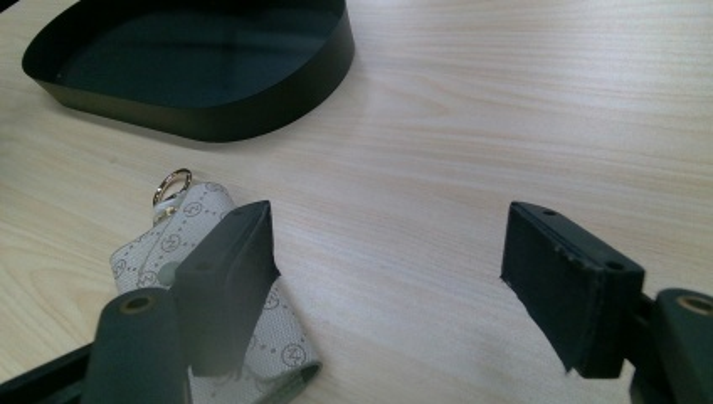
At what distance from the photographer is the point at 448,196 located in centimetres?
17.7

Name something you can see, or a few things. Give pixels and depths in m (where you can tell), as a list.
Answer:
- pouch [158,253]: 0.158 m
- gold ring [170,180]

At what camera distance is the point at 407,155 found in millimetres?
196

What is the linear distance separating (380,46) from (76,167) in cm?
22.7

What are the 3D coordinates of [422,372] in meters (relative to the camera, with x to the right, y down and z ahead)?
(0.025, 0.064, 0.137)

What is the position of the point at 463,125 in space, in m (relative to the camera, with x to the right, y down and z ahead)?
(0.059, -0.042, 0.200)

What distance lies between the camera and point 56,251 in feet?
0.688

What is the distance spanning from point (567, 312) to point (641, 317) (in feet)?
0.040

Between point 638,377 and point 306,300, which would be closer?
point 638,377

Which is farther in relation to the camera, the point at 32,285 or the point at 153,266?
the point at 32,285

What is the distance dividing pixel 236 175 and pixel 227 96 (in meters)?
0.075

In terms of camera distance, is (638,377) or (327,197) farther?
(327,197)

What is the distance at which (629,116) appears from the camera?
0.180m

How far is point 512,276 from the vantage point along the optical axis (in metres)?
0.099

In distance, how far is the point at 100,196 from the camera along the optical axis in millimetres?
229

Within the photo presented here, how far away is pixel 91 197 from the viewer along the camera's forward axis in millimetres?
229

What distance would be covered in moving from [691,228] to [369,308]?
0.440 feet

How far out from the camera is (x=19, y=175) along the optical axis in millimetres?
259
